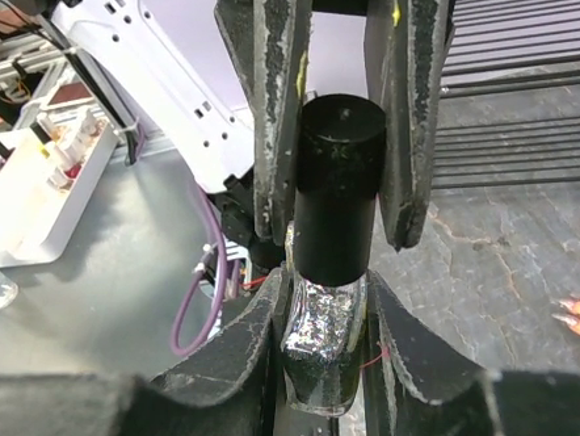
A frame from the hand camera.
Estimate how far from the lens point 29,276 is. Report lengths in cm.
71.9
Tell me how far into the scene point 555,338 sits, measured from the camera. Report lengths in cm.
43.6
Is point 479,294 more in the foreground than point 193,289? Return a boolean.
True
Check which of point 16,260 and point 419,193 is farther from the camera.
point 16,260
How far off is point 412,398 from whoever took this picture, in cm?
6.3
Q: distance between point 555,338 and point 419,193, in cm?
43.4
